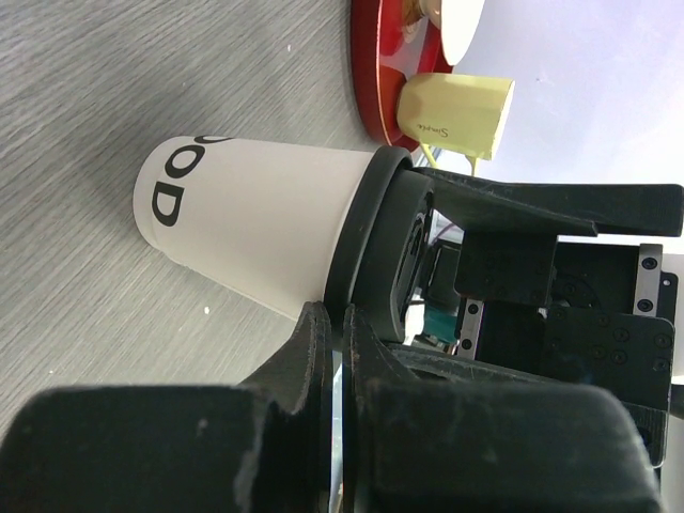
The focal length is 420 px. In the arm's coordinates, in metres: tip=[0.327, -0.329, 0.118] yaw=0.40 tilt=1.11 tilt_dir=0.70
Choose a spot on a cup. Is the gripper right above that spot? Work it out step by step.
Cup: pixel (456, 112)
Going straight down, the gripper lands at: (274, 289)
Offset right in the image ≈ 0.340 m
Offset up in the image ≈ -0.019 m (as if seen from straight overhead; perspective puts the point's pixel above the landing spot)
Image right, in the arm's axes = (cos(yaw), sin(yaw)) = (cos(0.40), sin(0.40)) = (0.921, 0.389)
Image up, in the arm's axes = (-sin(yaw), cos(yaw)) = (-0.389, 0.921)
Move = offset right × image right + offset up × image up = 0.340 × (0.921, 0.389) + (-0.019) × (-0.389, 0.921) = (0.321, 0.115) m
New position = tip + move = (0.327, -0.329) + (0.321, 0.115) = (0.648, -0.214) m
Distance to move = √(0.321² + 0.115²) = 0.341 m
Lined up (within 0.02 m)? 0.341 ≥ 0.02, so no
